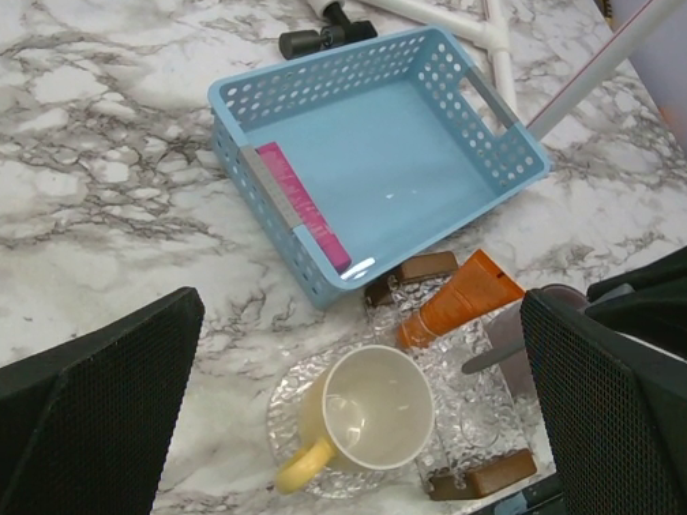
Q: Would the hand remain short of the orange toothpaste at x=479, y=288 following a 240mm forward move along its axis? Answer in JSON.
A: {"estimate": false}
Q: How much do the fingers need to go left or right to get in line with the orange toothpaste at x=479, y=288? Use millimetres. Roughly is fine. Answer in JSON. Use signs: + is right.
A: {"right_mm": 74}
